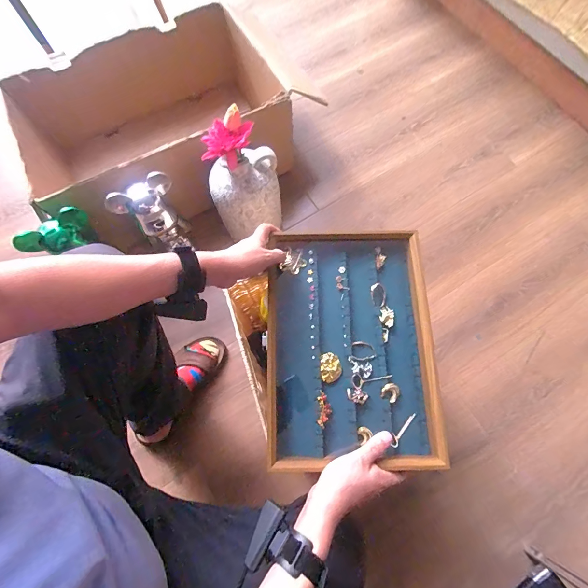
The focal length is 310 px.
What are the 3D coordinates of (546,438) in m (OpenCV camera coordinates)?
(0.595, 0.340, 0.733)

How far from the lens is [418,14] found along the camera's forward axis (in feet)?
3.75

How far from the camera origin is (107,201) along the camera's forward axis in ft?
2.11

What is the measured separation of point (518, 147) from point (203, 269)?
1.10 meters

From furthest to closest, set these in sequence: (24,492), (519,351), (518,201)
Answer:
(518,201), (519,351), (24,492)

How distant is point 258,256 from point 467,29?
1314 mm

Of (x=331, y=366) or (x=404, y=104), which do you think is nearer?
(x=331, y=366)

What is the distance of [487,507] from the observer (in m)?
0.69

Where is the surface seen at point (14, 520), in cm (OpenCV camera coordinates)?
(-22.6, 18.3, 25.2)

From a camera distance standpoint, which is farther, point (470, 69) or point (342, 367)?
point (470, 69)

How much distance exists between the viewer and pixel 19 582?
8.40 inches

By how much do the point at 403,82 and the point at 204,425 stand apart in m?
1.25

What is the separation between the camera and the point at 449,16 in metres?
1.14

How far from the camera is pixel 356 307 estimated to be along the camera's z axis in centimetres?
51.2

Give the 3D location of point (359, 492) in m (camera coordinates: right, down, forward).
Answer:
(0.082, 0.245, 0.385)

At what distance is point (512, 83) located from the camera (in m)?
1.09

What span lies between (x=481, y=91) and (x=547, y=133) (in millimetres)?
259

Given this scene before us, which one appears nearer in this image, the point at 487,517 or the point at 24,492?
the point at 24,492

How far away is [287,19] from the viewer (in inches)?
44.93

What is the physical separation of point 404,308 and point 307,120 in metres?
0.82

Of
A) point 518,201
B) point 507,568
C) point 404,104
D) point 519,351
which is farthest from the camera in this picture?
point 404,104

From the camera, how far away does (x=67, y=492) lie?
1.000 ft

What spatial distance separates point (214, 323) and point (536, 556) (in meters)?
0.85
